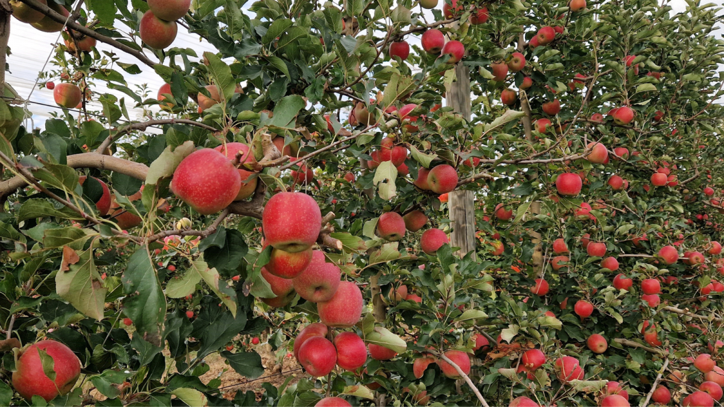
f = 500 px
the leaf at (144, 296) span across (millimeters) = 45
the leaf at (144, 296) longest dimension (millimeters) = 105
